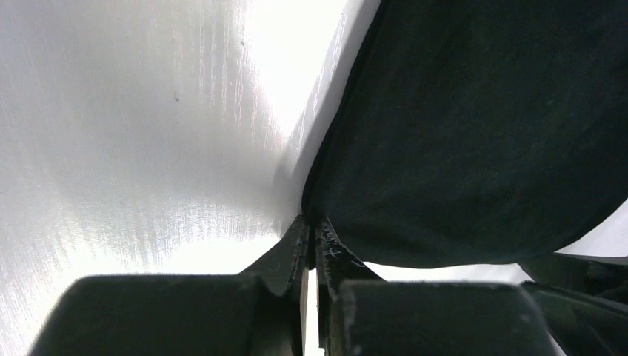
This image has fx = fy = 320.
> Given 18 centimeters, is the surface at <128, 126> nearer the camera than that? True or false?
true
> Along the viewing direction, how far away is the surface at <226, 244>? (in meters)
Maybe 0.14 meters.
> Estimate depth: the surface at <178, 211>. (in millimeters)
Depth: 121 millimeters.
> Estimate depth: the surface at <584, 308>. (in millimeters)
The surface at <584, 308> sits about 222 millimeters away.
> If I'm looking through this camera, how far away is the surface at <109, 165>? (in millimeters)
101 millimeters, roughly.
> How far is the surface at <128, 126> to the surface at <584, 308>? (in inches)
Around 12 inches, point to point.
